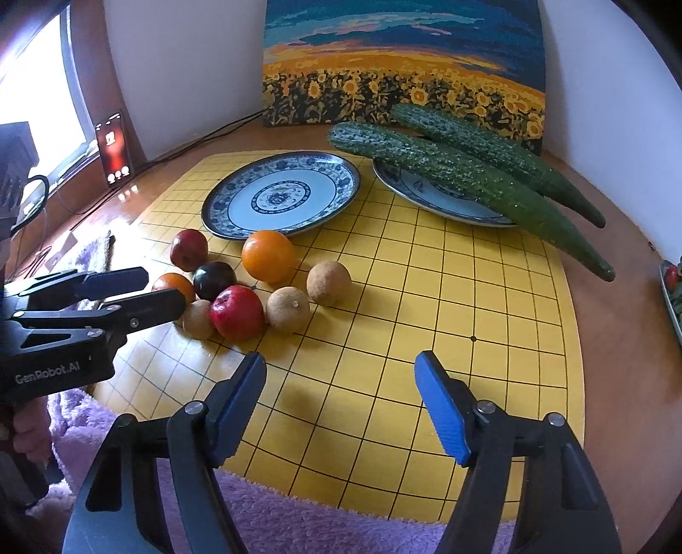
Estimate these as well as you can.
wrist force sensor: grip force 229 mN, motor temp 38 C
What's the range from the camera to point (408, 359)? Reply in plain English.
=> Somewhere near 0.134 m.
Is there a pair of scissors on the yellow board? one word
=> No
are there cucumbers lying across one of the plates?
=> Yes, two of them.
i need the depth for point (531, 199)
Reply in plain English.
=> The camera is 0.142 m from point (531, 199).
Can you tell how far the small red apple at (237, 312) is from the camera? Reply in plain English.
=> Close to 0.127 m.
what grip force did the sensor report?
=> The grip force reading was 229 mN.
In terms of distance from the camera, by what margin does the sunflower painting at (403, 64) exceed point (328, 222)? Reply in plain English.
=> by 0.087 m
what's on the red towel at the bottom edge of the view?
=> The towel at the bottom edge is purple, not red, and the yellow grid board overlaps it.
